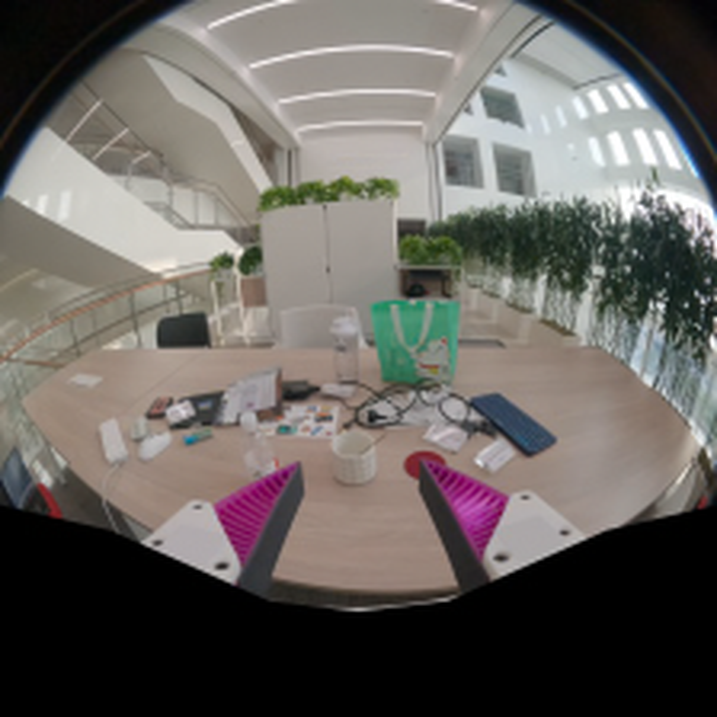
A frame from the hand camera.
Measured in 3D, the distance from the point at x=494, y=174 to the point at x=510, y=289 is 13.2 feet.
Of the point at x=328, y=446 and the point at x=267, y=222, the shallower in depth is the point at x=328, y=446.
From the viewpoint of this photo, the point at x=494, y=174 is 16.5 feet away.
